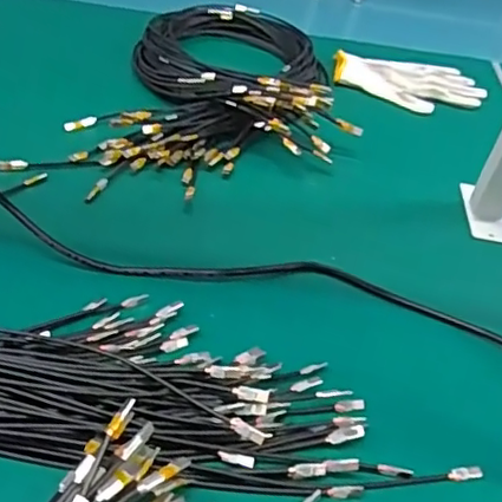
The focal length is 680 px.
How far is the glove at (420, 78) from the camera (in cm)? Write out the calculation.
Endpoints: (333, 73), (486, 97)
Physical size ~ 21.0 cm
Apparent size = sqrt((486 - 333)**2 + (97 - 73)**2) = 155 px
Distance from the camera = focal length * physical size / apparent size = 680 * 21.0 / 155 = 92.1 cm
